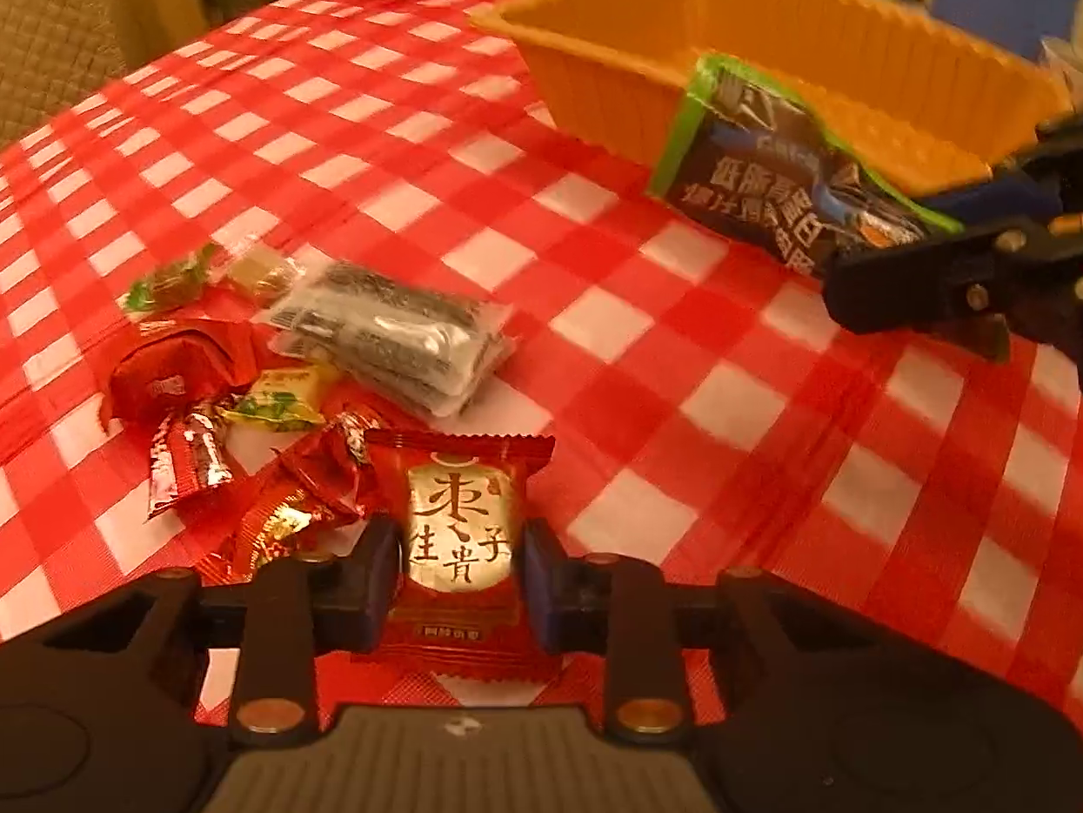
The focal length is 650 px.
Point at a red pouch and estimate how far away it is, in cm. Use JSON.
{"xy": [457, 494], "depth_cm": 15.1}
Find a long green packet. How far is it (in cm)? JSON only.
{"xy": [751, 164], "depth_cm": 13.0}
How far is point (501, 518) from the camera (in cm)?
14.6
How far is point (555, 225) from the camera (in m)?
0.263
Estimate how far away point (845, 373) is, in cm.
19.6
